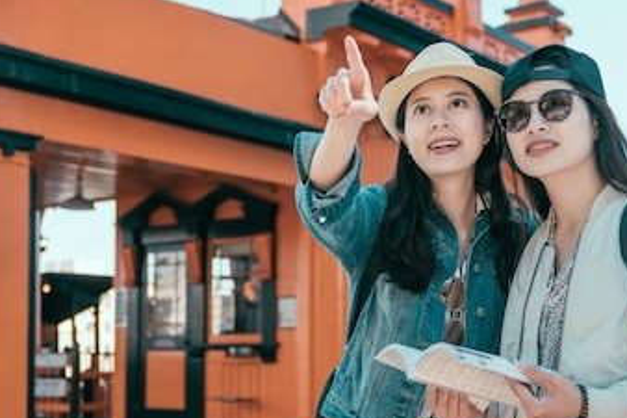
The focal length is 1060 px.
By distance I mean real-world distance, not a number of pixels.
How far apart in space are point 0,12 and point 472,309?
6.29m

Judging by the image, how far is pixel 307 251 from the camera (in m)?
11.0

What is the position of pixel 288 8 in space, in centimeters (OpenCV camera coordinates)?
(-27, -213, 1134)

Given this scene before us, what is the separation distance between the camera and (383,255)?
2.35 m

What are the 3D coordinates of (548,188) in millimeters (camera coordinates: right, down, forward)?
(483, -41, 2214)

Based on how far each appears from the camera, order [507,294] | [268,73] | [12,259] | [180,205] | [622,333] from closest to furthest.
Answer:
1. [622,333]
2. [507,294]
3. [12,259]
4. [268,73]
5. [180,205]

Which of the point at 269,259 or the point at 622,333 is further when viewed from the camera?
the point at 269,259

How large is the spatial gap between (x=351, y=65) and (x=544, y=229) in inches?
21.0

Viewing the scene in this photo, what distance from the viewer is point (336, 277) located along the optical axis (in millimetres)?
11167

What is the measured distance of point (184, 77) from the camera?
9.45 metres

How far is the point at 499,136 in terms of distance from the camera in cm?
245

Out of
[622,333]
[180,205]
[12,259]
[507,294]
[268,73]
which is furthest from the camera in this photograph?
[180,205]

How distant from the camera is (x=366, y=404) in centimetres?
226

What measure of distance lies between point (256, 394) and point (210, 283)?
4.81 feet

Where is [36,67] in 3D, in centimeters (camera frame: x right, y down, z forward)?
(-209, -106, 790)

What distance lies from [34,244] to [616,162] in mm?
6547

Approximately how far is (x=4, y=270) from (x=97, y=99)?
1.64 metres

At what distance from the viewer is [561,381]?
1.80m

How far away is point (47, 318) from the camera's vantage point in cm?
1587

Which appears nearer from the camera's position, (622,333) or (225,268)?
(622,333)

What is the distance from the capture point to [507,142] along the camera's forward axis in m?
2.24

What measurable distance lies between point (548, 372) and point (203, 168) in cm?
798
